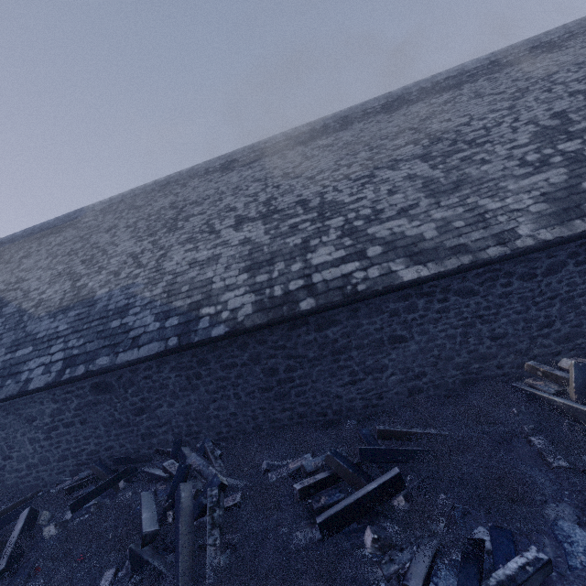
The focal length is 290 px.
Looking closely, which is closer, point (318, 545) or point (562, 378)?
point (318, 545)

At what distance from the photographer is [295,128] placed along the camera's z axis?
39.0 feet

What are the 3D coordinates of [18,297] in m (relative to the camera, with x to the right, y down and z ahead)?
(-9.37, 0.14, 10.02)

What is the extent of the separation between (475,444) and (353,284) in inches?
134

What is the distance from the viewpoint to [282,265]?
7.13 metres

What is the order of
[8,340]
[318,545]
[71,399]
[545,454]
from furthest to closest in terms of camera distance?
[8,340]
[71,399]
[545,454]
[318,545]

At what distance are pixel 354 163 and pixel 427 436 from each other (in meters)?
7.83

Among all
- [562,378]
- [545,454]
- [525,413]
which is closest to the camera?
[545,454]

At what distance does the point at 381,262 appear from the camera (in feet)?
20.7

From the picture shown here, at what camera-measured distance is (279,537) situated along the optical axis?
4.16 m

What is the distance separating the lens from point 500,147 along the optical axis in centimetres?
756

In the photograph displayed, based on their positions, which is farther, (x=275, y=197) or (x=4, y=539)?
(x=275, y=197)

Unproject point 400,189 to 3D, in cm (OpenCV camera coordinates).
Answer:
(283, -271, 770)

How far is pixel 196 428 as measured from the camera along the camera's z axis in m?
6.97

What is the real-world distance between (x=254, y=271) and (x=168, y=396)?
360cm

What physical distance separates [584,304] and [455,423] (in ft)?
11.4

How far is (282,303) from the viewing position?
641 centimetres

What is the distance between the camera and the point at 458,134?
858cm

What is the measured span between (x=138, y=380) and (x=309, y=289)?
4.59 metres

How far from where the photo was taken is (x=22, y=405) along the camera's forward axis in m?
7.42

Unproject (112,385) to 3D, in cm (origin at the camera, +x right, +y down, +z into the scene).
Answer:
(-436, 222, 706)

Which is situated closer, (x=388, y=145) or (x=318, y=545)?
(x=318, y=545)

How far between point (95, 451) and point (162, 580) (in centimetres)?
450
